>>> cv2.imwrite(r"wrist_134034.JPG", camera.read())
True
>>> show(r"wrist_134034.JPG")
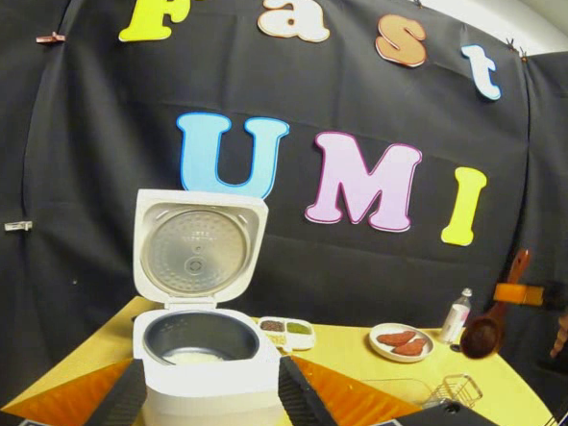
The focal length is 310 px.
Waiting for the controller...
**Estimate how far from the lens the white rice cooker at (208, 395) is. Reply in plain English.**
The camera is separated from the white rice cooker at (208, 395) by 12.3 in.

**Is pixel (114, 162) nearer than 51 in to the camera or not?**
yes

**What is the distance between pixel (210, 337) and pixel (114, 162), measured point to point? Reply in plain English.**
The distance from pixel (210, 337) to pixel (114, 162) is 25.7 in.

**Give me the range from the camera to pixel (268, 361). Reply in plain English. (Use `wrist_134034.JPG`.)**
The z-distance from the camera to pixel (268, 361) is 17.0 in.

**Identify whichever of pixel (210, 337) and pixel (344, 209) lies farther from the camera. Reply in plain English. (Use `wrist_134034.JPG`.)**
As for pixel (210, 337) and pixel (344, 209), the farther away is pixel (344, 209).

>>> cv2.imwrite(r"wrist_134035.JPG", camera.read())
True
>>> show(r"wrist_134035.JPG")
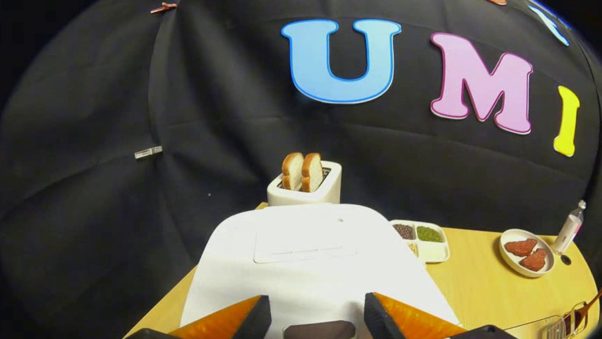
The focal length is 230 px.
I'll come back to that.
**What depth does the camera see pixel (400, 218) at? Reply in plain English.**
The estimated depth of pixel (400, 218) from the camera is 24.1 in.

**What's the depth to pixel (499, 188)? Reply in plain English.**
Along the camera's viewing axis, pixel (499, 188) is 18.2 in out.

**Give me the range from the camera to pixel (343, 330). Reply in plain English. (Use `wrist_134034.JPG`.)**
The z-distance from the camera to pixel (343, 330) is 34.7 in.

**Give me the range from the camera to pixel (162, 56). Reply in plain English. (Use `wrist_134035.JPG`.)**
Along the camera's viewing axis, pixel (162, 56) is 23.5 in out.

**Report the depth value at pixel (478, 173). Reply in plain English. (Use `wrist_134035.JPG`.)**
Measured from the camera, pixel (478, 173) is 18.8 in away.

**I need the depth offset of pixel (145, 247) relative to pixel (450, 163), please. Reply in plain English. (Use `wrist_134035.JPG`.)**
The front-to-back separation from pixel (450, 163) back to pixel (145, 247) is 4.4 in.

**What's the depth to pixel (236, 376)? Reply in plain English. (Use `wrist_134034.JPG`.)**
The distance from the camera to pixel (236, 376) is 14.5 in.

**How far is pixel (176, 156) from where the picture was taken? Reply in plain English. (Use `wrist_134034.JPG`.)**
The camera sees pixel (176, 156) at a depth of 34.1 in.

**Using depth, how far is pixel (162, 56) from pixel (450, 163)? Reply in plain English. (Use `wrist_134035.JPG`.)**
The distance from pixel (162, 56) to pixel (450, 163) is 40.8 in.

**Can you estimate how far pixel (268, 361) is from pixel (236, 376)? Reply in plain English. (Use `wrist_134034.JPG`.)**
Between pixel (236, 376) and pixel (268, 361), the distance is 3.0 in.

